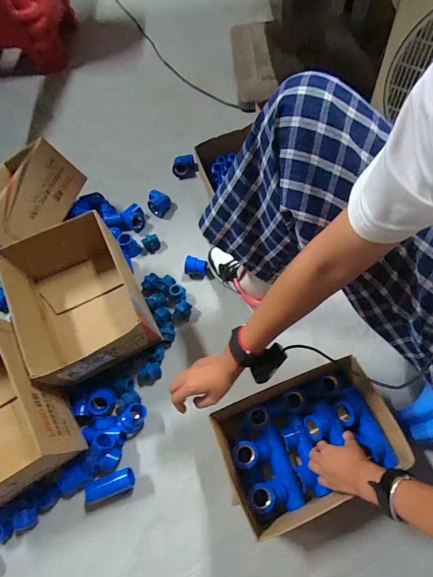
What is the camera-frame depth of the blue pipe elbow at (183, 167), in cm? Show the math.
Edges: (171, 167), (198, 167)
Real size across the view ≈ 7.9 cm
Apparent size = 198 - 171 = 27 px
Focal length ≈ 310 px
Distance from the camera = focal length × real size / apparent size = 310 × 7.9 / 27 = 90.7 cm
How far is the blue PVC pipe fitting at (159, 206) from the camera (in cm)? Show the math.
Edges: (148, 196), (171, 208)
Real size across the view ≈ 7.5 cm
Apparent size = √((171 - 148)² + (208 - 196)²) = 26 px
Distance from the camera = focal length × real size / apparent size = 310 × 7.5 / 26 = 89.4 cm
